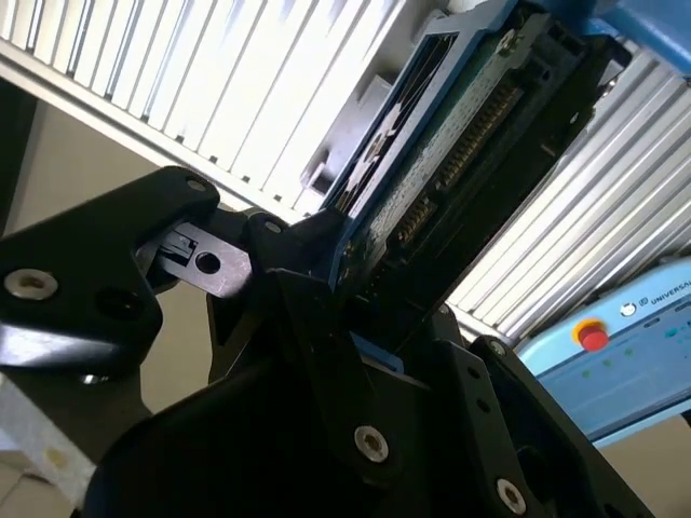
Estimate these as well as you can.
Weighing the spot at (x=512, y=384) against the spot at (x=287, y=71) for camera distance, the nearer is the spot at (x=512, y=384).
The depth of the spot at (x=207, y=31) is four hundred six millimetres.
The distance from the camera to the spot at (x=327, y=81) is four hundred nineteen millimetres.
